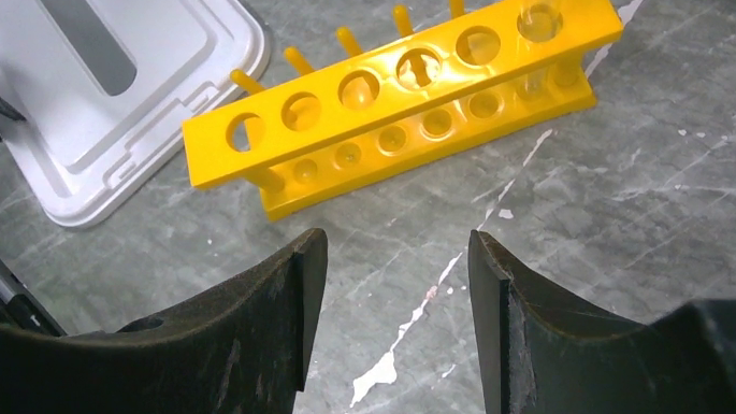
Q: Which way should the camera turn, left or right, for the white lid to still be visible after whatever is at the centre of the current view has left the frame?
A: Left.
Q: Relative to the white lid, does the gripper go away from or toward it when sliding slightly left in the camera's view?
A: Toward.
